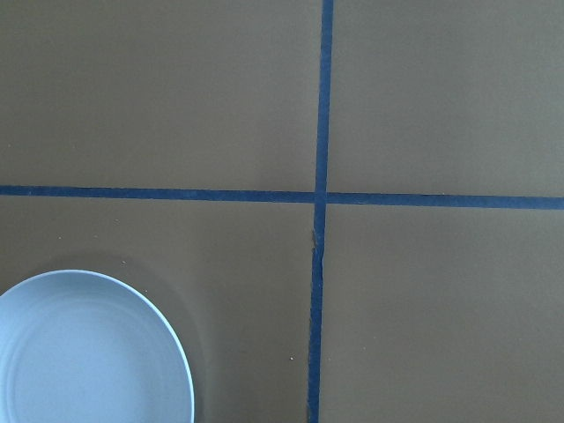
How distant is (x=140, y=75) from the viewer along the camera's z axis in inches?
15.74

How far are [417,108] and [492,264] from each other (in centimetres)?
14.8

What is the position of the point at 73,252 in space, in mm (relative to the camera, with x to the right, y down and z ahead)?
(-203, 41, 395)

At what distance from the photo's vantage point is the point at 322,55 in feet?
1.233

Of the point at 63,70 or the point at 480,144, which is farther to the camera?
the point at 63,70

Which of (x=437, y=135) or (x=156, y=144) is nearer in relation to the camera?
(x=437, y=135)

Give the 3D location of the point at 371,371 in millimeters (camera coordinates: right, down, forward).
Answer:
(75, 137, 347)

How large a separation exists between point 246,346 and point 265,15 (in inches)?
12.14

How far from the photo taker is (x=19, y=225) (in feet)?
1.329

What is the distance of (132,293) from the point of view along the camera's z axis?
0.358 m

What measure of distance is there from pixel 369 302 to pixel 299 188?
11.8cm

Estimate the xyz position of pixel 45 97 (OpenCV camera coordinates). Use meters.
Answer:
(-0.241, -0.115, 0.413)

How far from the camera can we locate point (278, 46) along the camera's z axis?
382 mm

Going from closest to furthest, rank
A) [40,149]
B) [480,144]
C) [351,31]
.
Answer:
[480,144] < [351,31] < [40,149]

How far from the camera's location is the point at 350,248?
358 millimetres

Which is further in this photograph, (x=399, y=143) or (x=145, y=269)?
(x=145, y=269)

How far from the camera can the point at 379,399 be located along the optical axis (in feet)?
1.129

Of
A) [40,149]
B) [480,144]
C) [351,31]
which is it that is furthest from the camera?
[40,149]

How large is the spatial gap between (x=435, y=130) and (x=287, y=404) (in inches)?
10.69

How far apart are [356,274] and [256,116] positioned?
6.71 inches

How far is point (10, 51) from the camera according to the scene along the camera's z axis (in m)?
0.424

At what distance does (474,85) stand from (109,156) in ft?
1.126

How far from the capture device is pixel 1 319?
37.4 centimetres
